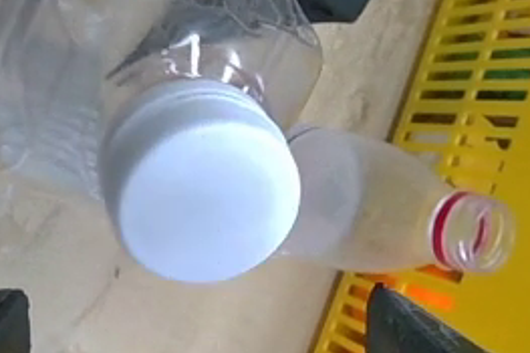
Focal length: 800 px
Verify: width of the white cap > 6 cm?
no
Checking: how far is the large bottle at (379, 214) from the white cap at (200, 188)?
18.2 cm
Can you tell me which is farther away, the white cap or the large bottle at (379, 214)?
the large bottle
